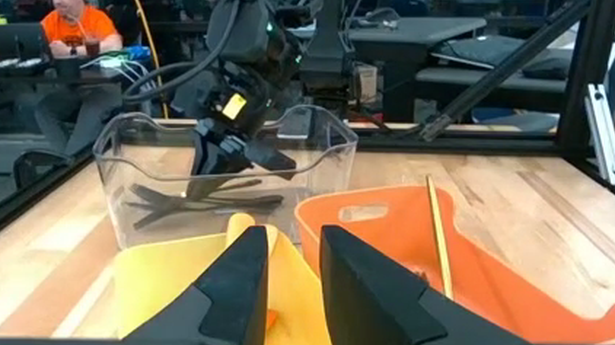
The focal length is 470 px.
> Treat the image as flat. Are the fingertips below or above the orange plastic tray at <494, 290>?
Above
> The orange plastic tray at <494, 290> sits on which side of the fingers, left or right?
Right
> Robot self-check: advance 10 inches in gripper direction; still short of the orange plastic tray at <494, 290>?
No
